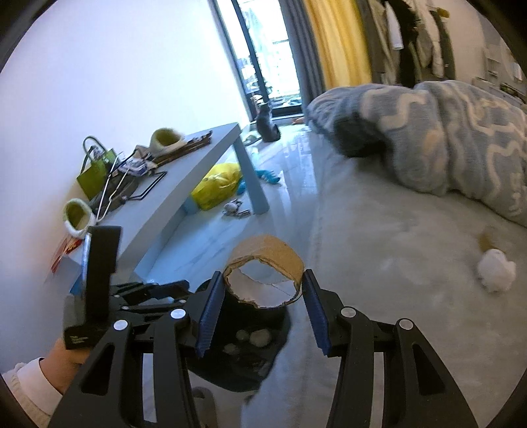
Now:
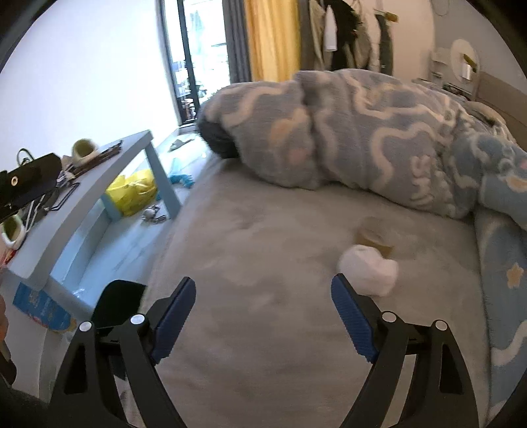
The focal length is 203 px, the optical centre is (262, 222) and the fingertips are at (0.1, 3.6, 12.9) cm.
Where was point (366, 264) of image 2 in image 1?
[501, 265]
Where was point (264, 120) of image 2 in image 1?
[419, 128]
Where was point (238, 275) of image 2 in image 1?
[415, 275]
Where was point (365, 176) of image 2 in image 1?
[482, 188]
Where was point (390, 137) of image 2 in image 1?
[497, 154]
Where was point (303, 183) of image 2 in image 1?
[436, 190]
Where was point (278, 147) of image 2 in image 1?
[427, 155]
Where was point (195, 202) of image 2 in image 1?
[339, 201]
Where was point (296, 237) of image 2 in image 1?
[444, 240]
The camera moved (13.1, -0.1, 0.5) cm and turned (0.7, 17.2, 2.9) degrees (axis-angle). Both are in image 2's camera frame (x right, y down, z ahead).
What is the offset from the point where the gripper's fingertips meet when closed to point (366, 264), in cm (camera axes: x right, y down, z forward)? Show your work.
Match in image 1: (501, 265)
Lens distortion: too large to triangulate
Depth ≈ 15.4 cm
Right of the camera ≈ 8.9 cm
Down from the camera ≈ 3.6 cm
Offset = (right, down, depth) - fingertips = (8.9, 3.6, 15.4) - (0.1, 3.6, 12.9) = (8.8, 0.0, 2.5) cm
Between the fingers? no
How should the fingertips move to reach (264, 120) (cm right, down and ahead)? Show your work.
Match in image 1: (419, 128)
Lens distortion: too large to triangulate
Depth ≈ 23.0 cm
Right of the camera ≈ 0.2 cm
Down from the camera ≈ -12.6 cm
Offset = (right, down, depth) - fingertips = (0.2, -12.6, 23.0) - (0.1, 3.6, 12.9) = (0.1, -16.2, 10.1) cm
Between the fingers? no
